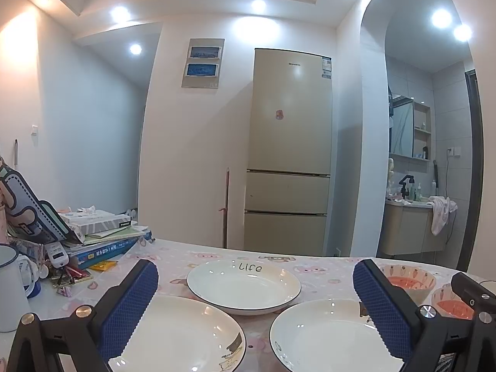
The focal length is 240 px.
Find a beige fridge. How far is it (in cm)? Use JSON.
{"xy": [291, 123], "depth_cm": 141.3}
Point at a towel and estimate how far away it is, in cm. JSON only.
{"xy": [444, 206], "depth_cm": 150.6}
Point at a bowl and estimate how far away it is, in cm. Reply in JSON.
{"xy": [417, 281], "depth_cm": 37.9}
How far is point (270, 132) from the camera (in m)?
1.412
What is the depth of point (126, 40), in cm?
203.7
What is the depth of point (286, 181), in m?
1.439
